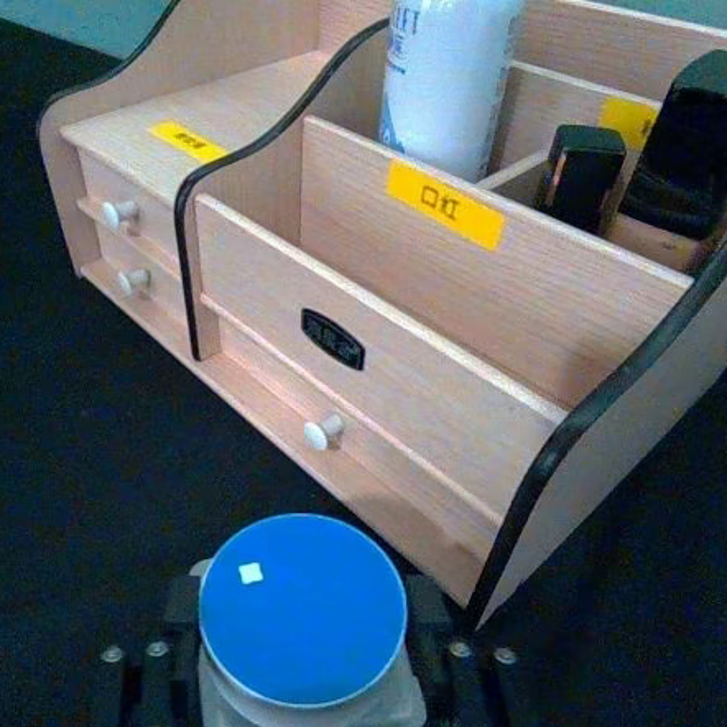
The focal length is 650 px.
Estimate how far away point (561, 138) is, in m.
0.206
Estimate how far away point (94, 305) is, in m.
0.350
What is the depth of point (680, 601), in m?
0.220
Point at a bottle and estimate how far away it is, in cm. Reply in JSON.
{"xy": [451, 48], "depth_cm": 21.4}
